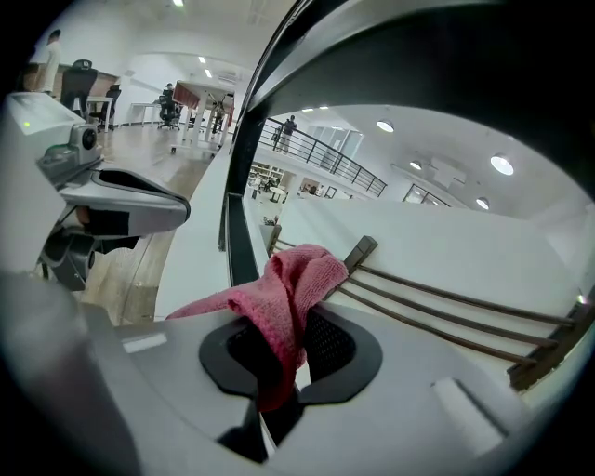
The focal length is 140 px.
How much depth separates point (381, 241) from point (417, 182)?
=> 11.7 ft
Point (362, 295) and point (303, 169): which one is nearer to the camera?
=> Point (362, 295)
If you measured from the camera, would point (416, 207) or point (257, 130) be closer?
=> Point (257, 130)
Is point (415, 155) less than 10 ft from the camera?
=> Nope
